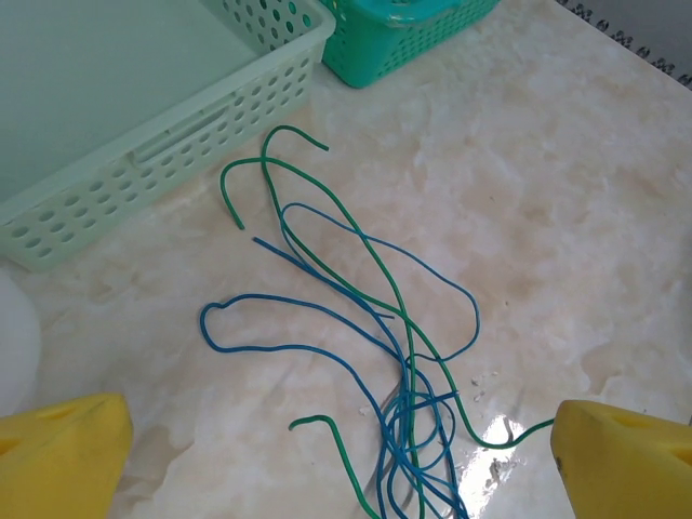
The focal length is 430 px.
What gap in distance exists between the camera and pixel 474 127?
1.241 feet

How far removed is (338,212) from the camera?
0.321 meters

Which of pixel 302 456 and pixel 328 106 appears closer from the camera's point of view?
pixel 302 456

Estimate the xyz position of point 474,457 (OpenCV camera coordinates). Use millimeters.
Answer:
(86, 124, 270)

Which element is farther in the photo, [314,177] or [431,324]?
[314,177]

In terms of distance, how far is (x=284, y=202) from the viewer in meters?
0.317

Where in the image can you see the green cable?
[368,243]

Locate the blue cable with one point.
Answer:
(270, 302)

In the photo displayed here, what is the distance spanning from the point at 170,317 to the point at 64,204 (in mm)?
89

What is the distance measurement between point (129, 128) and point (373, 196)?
0.627ft

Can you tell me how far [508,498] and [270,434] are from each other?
6.07 inches

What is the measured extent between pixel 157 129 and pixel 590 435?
0.233 m

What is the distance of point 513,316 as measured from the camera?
12.33 inches

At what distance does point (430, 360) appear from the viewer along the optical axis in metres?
0.269

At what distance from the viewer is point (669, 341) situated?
0.327 metres

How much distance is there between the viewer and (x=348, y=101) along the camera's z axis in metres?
0.365

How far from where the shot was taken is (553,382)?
0.298 metres

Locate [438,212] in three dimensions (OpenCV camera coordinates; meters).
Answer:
(0.079, -0.040, 0.337)

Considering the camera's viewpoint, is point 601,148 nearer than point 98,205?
No
